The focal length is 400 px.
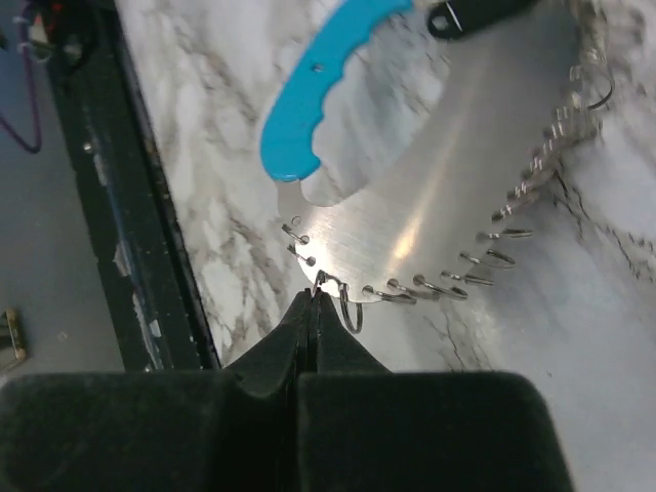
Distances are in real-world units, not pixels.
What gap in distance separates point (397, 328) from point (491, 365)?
0.054 m

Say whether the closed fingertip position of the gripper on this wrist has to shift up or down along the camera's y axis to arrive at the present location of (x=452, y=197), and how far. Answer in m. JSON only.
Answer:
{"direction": "up", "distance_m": 0.039}

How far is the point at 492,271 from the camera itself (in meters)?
0.199

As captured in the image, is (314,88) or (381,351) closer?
(314,88)

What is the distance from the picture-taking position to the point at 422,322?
0.224 m

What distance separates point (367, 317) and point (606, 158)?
0.145 metres

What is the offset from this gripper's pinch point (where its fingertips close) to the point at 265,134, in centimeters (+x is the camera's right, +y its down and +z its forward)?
(-2.4, -7.2, 3.6)

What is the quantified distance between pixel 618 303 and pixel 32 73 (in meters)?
0.626

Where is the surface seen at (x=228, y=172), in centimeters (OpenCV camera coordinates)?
(-7.8, -5.7, 30.5)

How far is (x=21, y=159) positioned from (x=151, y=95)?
0.308 meters

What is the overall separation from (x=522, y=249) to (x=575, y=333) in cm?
4.4

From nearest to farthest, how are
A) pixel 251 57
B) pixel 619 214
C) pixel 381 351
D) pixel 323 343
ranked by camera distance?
pixel 323 343, pixel 619 214, pixel 381 351, pixel 251 57

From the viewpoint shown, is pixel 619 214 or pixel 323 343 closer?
pixel 323 343

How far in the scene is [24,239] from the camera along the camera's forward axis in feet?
1.799

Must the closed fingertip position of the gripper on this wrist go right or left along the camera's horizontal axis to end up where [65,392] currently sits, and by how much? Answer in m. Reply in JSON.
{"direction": "left", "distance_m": 0.016}

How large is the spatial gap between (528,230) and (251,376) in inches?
6.27

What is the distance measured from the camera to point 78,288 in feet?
1.523

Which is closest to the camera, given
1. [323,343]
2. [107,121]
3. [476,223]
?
[323,343]

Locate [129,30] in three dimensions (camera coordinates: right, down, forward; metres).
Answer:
(-0.185, -0.201, 0.367)

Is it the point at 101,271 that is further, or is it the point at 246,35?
the point at 101,271

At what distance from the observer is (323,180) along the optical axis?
25.5cm

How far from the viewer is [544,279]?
187mm

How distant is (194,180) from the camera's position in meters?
0.329

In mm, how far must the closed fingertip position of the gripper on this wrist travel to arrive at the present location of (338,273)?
15

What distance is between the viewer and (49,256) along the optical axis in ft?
1.651

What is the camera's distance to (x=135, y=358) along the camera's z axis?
0.400 m

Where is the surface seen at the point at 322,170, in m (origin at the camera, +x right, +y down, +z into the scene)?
(-0.005, -0.049, 0.255)
